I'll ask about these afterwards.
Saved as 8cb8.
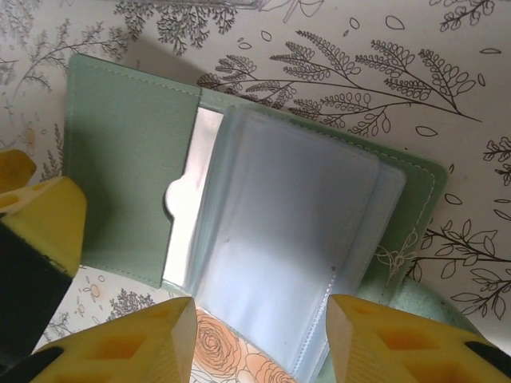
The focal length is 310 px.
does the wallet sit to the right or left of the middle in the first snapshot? left
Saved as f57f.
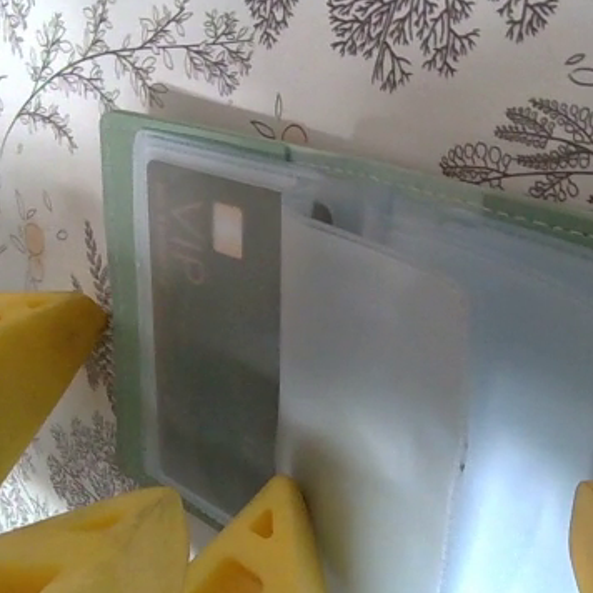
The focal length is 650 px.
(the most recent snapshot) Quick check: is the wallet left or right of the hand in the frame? right
